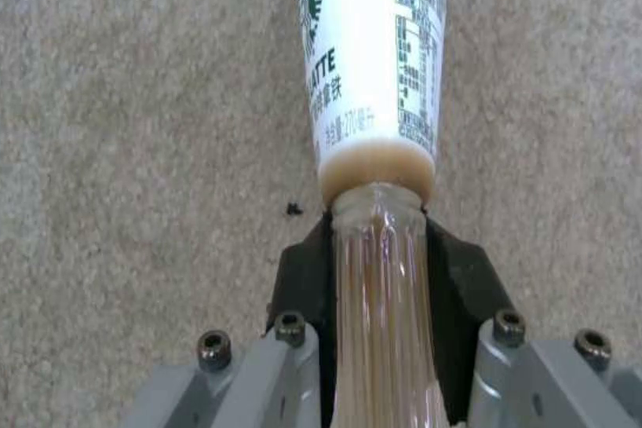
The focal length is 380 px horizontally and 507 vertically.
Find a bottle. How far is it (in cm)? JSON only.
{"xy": [373, 82], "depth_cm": 11.4}
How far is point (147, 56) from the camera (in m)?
0.17
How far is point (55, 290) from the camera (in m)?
0.15
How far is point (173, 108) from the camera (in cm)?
16.3
